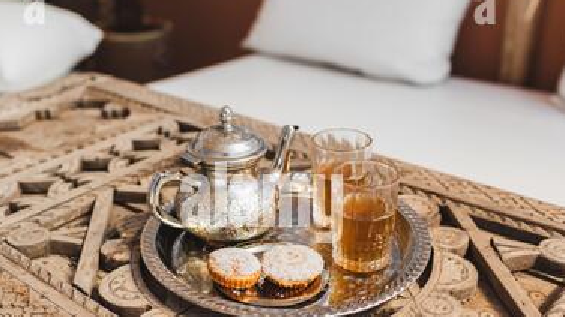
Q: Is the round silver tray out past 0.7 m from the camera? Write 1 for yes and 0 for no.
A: 1
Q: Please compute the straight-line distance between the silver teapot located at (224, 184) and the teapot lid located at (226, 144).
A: About 0.040 m
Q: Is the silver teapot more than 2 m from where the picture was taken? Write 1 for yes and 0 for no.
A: 0
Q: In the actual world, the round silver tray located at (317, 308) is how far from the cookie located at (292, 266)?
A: About 0.059 m
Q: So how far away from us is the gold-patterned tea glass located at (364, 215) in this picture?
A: About 1.127 m
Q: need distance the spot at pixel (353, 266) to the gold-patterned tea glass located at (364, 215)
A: About 0.058 m
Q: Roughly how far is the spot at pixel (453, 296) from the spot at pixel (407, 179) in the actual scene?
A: About 0.267 m
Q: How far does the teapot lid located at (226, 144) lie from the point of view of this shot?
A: About 1.153 m
